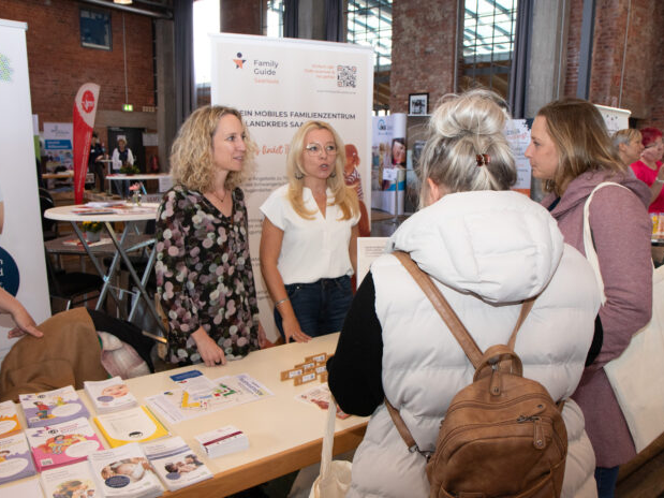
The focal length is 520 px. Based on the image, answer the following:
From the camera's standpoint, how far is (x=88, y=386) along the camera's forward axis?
1483 mm

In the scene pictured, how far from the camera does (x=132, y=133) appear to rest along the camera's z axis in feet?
46.3

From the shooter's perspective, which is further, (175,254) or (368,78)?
(368,78)

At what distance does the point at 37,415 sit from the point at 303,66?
254 cm

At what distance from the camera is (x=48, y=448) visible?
46.9 inches

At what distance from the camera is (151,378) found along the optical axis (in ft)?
5.25

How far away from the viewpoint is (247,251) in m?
2.04

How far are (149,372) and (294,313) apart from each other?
2.12 ft

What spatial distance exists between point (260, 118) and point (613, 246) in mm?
2357

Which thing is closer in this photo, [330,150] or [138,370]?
[138,370]

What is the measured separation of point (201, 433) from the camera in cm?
129

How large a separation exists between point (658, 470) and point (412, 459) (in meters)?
2.23

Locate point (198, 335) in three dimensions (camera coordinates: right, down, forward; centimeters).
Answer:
(-45, 29, 177)

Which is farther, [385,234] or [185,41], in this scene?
[185,41]

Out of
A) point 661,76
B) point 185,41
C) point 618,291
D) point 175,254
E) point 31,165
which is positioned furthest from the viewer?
point 185,41

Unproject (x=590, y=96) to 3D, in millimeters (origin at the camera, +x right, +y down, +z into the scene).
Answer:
(4309, -2547, 8489)

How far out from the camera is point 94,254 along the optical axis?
427 centimetres

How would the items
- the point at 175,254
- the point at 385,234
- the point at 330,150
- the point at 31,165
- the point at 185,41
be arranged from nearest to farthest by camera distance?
the point at 175,254, the point at 330,150, the point at 31,165, the point at 385,234, the point at 185,41

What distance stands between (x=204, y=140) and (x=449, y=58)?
9144 millimetres

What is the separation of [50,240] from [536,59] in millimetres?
7476

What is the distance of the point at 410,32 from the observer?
34.8 feet

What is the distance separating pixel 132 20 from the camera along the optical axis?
1391 centimetres

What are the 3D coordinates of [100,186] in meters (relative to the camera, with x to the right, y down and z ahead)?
(-5.21, -1.41, 11.82)
